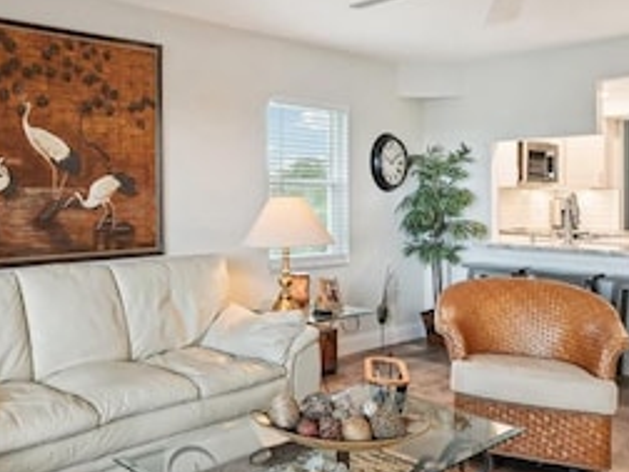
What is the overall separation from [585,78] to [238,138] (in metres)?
2.91

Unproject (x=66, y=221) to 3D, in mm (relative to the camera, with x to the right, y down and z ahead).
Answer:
(-1370, -80, 3451)

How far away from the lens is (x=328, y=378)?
480 centimetres

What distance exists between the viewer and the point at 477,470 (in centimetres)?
335

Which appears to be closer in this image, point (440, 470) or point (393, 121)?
point (440, 470)

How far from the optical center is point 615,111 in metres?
6.01

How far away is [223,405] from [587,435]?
5.19 ft

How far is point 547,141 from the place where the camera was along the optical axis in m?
6.11

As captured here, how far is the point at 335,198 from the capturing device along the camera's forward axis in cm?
552

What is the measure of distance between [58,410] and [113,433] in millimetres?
252

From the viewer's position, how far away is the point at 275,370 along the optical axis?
3331mm

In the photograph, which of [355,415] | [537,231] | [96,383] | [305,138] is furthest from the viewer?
[537,231]

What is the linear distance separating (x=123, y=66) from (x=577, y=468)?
305 cm

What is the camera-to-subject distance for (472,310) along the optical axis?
379 centimetres

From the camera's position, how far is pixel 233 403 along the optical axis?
309 centimetres

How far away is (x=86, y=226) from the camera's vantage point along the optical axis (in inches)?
140

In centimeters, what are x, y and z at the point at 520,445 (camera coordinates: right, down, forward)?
(88, 95, 338)

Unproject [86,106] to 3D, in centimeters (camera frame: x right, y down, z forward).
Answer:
(-129, -73, 354)

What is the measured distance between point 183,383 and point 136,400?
0.28 metres

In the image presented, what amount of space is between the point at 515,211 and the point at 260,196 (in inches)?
106

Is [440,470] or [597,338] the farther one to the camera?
[597,338]

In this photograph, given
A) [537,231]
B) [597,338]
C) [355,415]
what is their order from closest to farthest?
[355,415] → [597,338] → [537,231]

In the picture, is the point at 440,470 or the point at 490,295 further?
the point at 490,295
